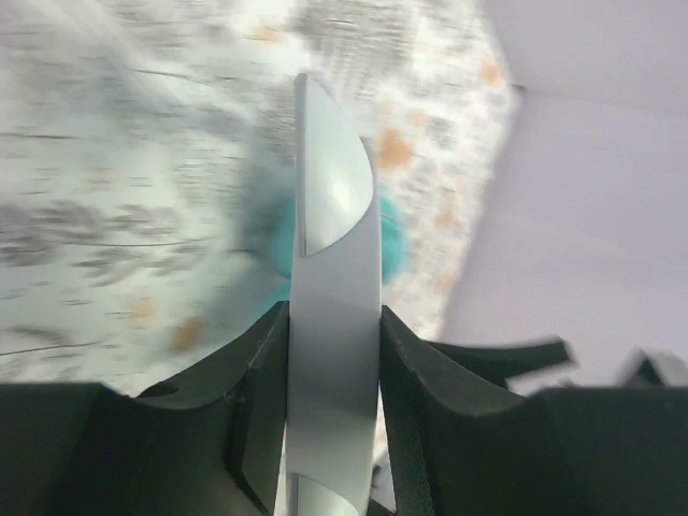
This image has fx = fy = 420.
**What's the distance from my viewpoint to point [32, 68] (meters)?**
0.132 meters

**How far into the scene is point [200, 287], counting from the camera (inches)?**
9.1 inches

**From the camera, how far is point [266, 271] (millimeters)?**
278 millimeters

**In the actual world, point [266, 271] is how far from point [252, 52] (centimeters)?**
13.1 centimeters

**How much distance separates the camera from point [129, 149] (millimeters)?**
168 millimeters

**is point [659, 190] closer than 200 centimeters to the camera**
yes

